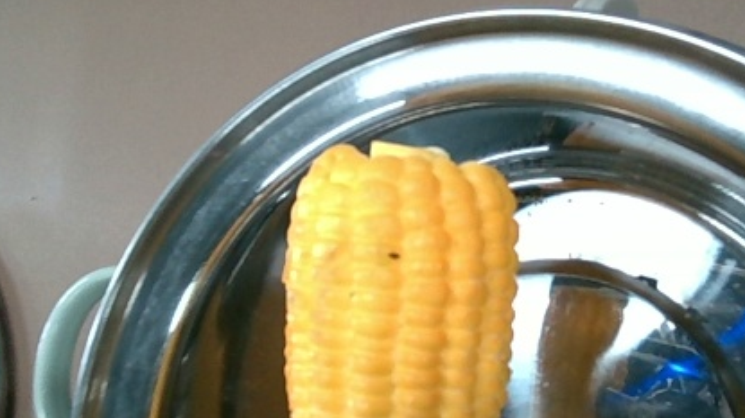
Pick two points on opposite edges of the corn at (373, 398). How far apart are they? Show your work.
True span ≈ 4.1 cm
Edges: (289, 398), (505, 398)
Span in pixels = 505 − 289 = 216 px
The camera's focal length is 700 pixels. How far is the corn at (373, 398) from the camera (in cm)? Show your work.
Depth = focal length × true span / span in pixels = 700 × 4.1 / 216 = 13.3 cm
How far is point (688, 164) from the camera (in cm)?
17.2
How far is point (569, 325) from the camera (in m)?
0.240
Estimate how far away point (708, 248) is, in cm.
19.8
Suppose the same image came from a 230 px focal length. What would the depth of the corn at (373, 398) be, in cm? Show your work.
Depth = focal length × true span / span in pixels = 230 × 4.1 / 216 = 4.4 cm
